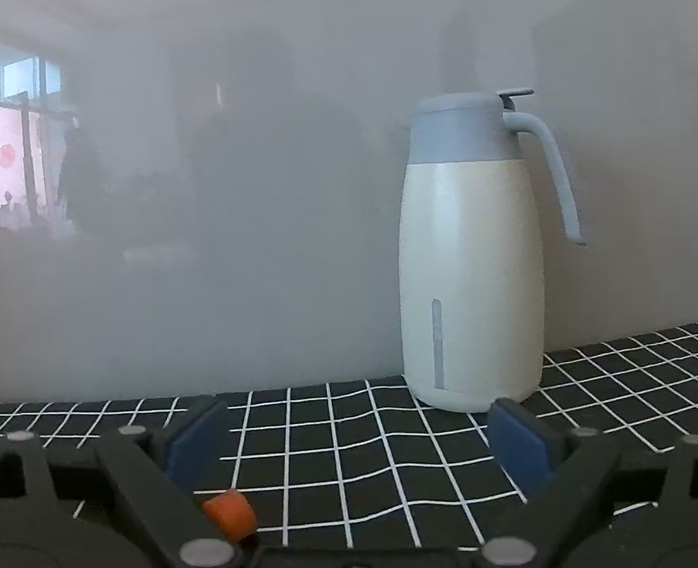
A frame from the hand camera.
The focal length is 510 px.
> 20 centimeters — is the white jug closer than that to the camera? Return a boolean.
False
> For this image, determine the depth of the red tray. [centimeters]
This photo doesn't show any red tray.
